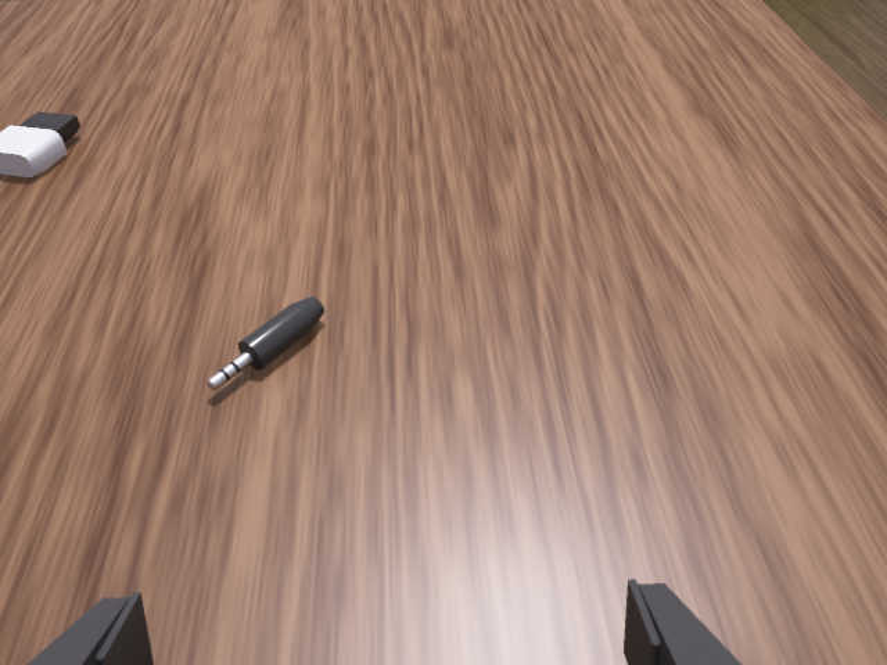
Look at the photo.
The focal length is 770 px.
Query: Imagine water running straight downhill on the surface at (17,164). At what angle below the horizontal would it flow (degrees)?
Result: 90
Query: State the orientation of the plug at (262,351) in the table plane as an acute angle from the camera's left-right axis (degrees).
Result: 52
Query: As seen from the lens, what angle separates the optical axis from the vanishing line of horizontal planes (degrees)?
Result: 43
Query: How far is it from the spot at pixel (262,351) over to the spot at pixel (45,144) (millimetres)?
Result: 154
